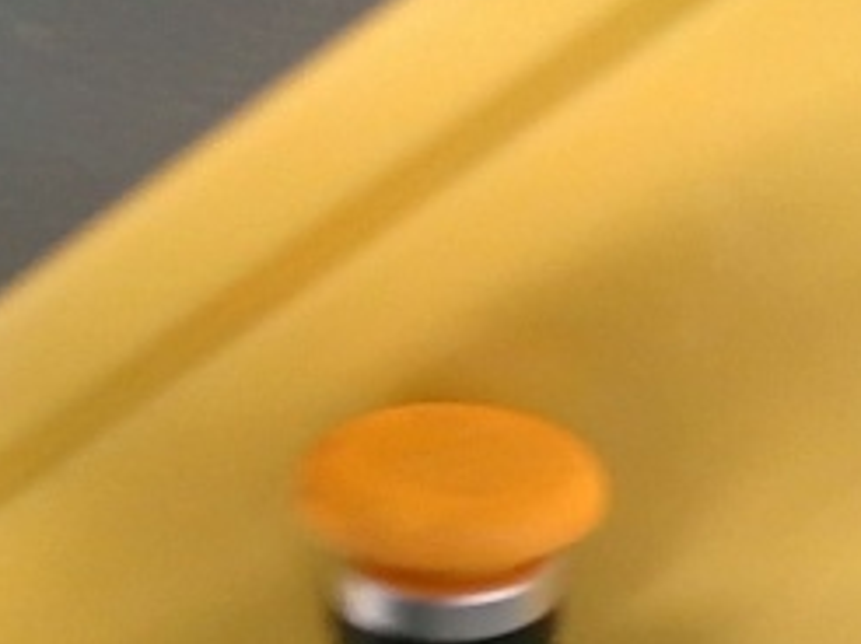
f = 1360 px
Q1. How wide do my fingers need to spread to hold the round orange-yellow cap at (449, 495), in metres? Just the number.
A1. 0.037

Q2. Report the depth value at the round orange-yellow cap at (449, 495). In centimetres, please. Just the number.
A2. 16.0

